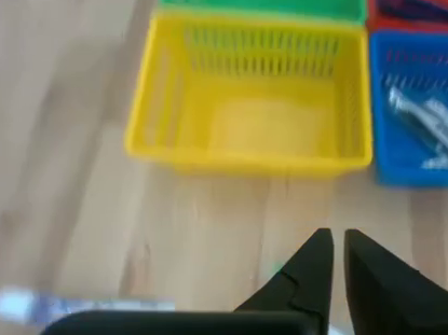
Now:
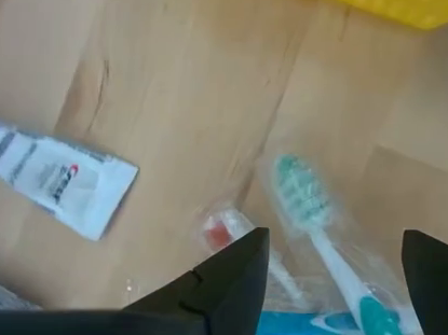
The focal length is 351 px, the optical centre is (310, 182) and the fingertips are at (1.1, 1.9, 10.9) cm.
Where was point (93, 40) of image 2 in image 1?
[136, 233]
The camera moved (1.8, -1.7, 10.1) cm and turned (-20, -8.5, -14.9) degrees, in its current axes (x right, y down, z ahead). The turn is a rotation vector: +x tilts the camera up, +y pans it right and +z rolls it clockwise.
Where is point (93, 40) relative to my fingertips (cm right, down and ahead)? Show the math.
Same point in image 1: (136, 233)
Lens distortion: small
With the camera's turn undone = (136, 233) rotated by (20, 8.5, 14.9) degrees = (201, 72)
Shift in x = 201 − 93 = 108 px
Pixels from centre = 201 − 310 = -109 px
Depth = (focal length × move right − pixels from centre × move ahead) ÷ shift = (351 × 1.8 − (-109) × 10.1) ÷ 108 = (631.8 − (-1100.9)) ÷ 108 = 1732.7 ÷ 108 = 16.0 cm
Right of the camera ≈ -10.0 cm
Down from the camera ≈ -6.6 cm
Offset = (right, down, depth) − fingertips = (-10.0, -6.6, 16.0) − (1.1, 1.9, 10.9) = (-11.1, -8.5, 5.1) cm
Would closing now pinch that exact spot? no
